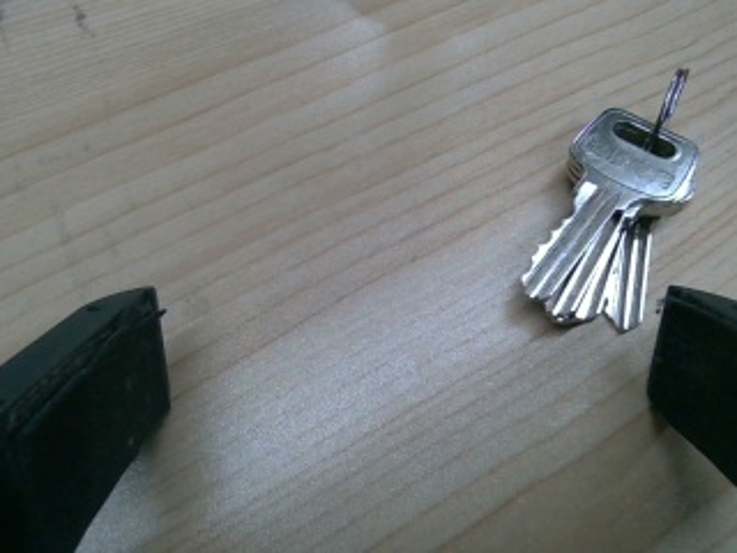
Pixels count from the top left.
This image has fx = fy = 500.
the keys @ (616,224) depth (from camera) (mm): 106
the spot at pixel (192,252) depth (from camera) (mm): 108
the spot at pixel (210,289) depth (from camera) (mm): 104
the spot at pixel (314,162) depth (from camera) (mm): 119
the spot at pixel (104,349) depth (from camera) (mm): 65
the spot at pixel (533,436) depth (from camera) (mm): 92
